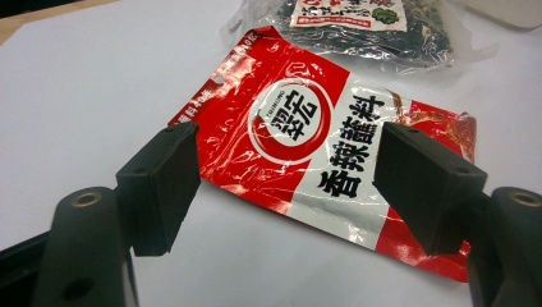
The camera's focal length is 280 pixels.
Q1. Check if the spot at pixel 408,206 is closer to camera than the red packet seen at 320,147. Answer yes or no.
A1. yes

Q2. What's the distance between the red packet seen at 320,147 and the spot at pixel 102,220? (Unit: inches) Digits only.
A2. 6.5

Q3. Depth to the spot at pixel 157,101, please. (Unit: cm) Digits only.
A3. 25.0

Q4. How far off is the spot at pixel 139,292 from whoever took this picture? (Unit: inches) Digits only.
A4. 6.1

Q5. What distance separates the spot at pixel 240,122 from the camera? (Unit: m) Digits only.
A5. 0.211

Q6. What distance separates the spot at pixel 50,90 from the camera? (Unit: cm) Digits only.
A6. 25.7

